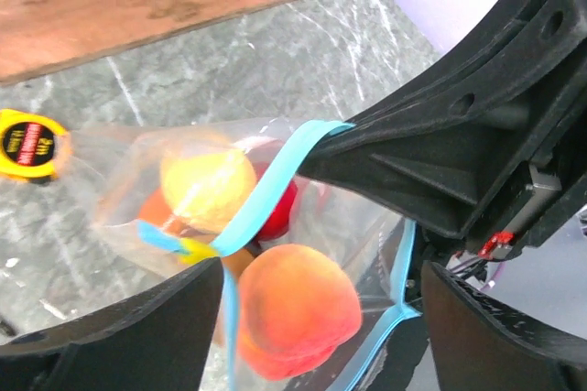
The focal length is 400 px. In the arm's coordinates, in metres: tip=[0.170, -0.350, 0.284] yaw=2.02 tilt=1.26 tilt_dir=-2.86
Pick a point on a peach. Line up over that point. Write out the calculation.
Peach: pixel (299, 302)
Going straight down, the gripper lands at: (262, 294)
Error right in the image ≈ 0.018 m
Error up in the image ≈ -0.004 m
Image right, in the arm's axes = (cos(yaw), sin(yaw)) = (cos(2.02), sin(2.02)) = (-0.434, 0.901)
Image up, in the arm's axes = (-sin(yaw), cos(yaw)) = (-0.901, -0.434)
Move = error right × image right + error up × image up = 0.018 × (-0.434, 0.901) + (-0.004) × (-0.901, -0.434) = (-0.004, 0.018) m
New position = tip + move = (0.170, -0.350) + (-0.004, 0.018) = (0.166, -0.332) m
Distance to move = √((-0.004)² + 0.018²) = 0.018 m
Lined up before moving (within 0.02 m)? 0.018 < 0.02, so yes
